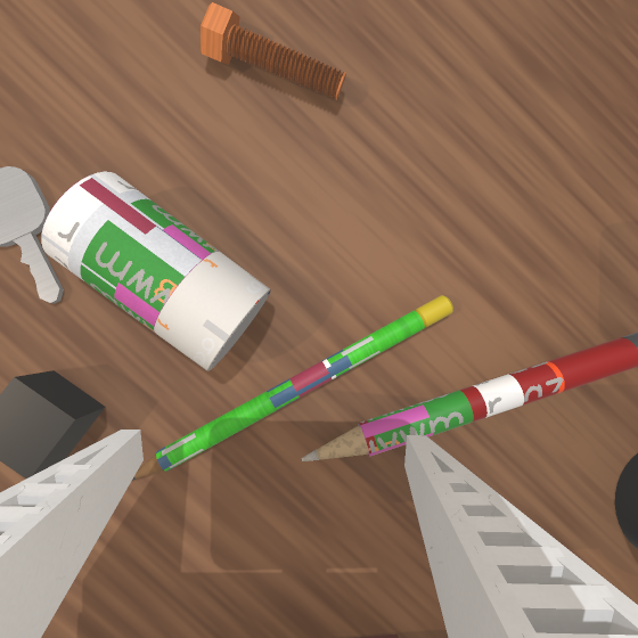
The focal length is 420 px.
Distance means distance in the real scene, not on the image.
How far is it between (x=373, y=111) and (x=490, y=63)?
5.2 cm

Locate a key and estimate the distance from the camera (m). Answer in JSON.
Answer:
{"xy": [24, 227], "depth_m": 0.143}

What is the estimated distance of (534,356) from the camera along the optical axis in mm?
162

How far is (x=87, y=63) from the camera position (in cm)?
15.0

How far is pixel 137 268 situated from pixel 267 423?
0.230 feet

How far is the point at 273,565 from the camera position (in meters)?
0.150

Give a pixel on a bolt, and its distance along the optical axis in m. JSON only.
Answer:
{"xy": [263, 52], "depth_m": 0.145}

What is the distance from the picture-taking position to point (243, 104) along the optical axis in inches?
6.09

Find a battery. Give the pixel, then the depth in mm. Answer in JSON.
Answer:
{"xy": [153, 267], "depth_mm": 118}

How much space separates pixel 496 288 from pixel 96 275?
0.139m

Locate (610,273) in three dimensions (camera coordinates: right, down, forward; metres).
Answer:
(0.115, -0.018, 0.166)

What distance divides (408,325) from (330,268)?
3.5 centimetres

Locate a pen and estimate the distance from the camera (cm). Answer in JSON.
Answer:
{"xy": [295, 387], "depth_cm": 14.5}

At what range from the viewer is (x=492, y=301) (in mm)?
161

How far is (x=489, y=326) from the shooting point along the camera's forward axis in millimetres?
160

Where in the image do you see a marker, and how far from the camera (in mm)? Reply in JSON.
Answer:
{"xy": [483, 400], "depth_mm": 147}

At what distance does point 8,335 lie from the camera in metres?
0.145

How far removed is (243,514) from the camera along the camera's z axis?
0.492ft

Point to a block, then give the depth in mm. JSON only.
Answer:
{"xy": [42, 420], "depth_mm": 124}

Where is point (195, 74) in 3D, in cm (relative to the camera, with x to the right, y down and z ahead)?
(-4.5, -9.0, 15.4)
